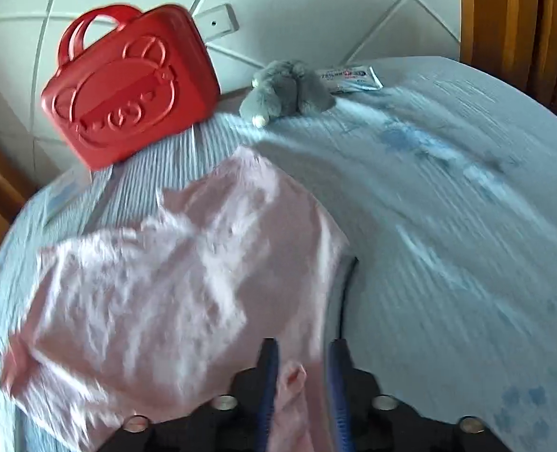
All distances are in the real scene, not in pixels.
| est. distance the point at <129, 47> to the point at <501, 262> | 0.55 m. |
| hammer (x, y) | Not found. |
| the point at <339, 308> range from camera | 0.23 m. |
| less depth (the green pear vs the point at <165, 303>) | Not found. |
